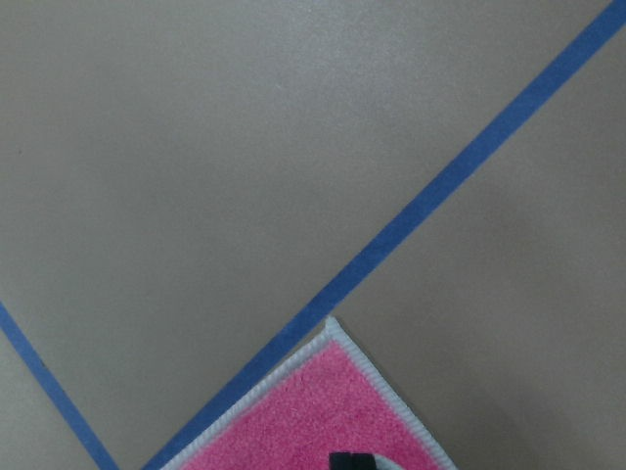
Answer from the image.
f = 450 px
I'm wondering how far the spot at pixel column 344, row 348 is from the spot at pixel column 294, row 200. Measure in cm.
7.3cm.
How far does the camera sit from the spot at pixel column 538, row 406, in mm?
185mm.
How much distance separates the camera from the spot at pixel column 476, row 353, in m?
0.193m.
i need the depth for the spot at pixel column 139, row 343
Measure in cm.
23.8cm.
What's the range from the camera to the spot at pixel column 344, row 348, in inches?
8.2in.
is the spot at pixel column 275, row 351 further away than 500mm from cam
No.
